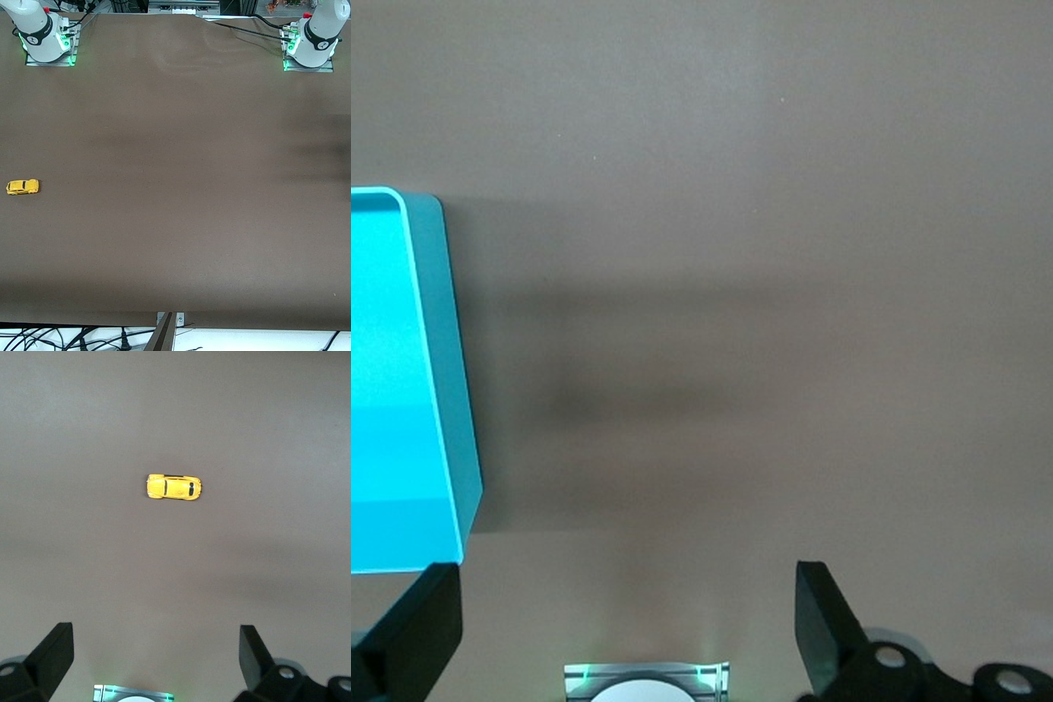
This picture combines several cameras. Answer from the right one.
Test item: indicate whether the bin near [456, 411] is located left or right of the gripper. Left.
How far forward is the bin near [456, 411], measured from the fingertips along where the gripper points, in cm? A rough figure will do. 34cm.
